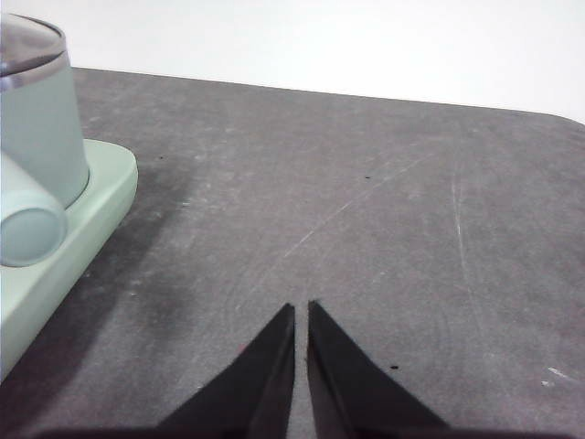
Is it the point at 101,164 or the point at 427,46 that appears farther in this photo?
the point at 427,46

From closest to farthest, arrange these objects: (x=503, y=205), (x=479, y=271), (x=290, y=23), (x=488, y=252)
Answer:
1. (x=479, y=271)
2. (x=488, y=252)
3. (x=503, y=205)
4. (x=290, y=23)

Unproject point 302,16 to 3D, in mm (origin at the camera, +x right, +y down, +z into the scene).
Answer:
(3, -306, 630)

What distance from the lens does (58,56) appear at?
234 millimetres

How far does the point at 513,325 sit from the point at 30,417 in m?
0.294

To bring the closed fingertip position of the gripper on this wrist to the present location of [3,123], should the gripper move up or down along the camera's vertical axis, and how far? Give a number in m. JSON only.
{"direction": "up", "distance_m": 0.077}

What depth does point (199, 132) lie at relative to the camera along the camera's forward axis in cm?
50.8

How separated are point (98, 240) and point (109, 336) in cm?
6.3

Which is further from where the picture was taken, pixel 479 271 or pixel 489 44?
pixel 489 44

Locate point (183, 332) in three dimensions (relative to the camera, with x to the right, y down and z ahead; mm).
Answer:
(-72, 71, 256)

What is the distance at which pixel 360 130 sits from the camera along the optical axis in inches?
22.17

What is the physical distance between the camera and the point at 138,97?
1.926ft

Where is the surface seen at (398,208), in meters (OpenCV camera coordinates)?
(0.095, -0.009, 0.400)

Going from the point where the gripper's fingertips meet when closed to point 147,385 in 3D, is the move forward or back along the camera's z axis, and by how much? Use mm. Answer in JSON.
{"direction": "forward", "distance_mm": 101}

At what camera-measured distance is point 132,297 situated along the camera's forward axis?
10.84 inches

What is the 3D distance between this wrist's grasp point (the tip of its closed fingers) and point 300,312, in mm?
158

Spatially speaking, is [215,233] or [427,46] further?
[427,46]

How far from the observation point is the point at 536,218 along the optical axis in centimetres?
41.0

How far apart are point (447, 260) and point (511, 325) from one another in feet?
0.233

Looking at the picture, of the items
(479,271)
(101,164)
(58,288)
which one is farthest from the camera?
(479,271)

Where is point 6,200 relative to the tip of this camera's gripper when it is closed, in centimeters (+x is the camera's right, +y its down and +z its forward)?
(-10.6, -3.6, 2.5)

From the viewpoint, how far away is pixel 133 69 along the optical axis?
683 millimetres

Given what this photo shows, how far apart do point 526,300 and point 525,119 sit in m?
0.466

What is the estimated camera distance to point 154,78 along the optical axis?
666mm

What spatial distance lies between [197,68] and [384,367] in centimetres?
58.7

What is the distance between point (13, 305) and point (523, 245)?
1.231ft

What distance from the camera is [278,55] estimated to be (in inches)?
26.04
